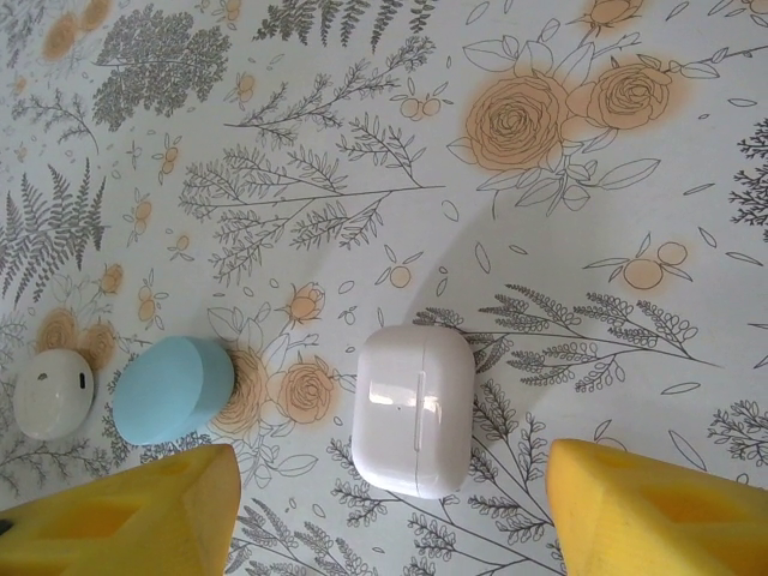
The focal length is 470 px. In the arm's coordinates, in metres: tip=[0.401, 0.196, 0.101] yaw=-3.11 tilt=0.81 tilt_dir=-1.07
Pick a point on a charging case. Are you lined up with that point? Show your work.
Charging case: at (412, 425)
Spot straight below the gripper: (492, 441)
Gap right in the picture ≈ -0.022 m
Gap up in the picture ≈ 0.007 m
Picture right, in the arm's axes = (cos(yaw), sin(yaw)) = (cos(-3.11), sin(-3.11)) = (-1.000, -0.032)
Picture up, in the arm's axes = (-sin(yaw), cos(yaw)) = (0.032, -1.000)
Move = gap right * picture right + gap up * picture up = -0.022 * (-1.000, -0.032) + 0.007 * (0.032, -1.000) = (0.022, -0.006) m
Goal = tip + move = (0.401, 0.196) + (0.022, -0.006) = (0.423, 0.190) m
Length of the move = sqrt(0.022^2 + (-0.006)^2) = 0.023 m
Lined up (within 0.02 m)? 0.023 >= 0.02, so no
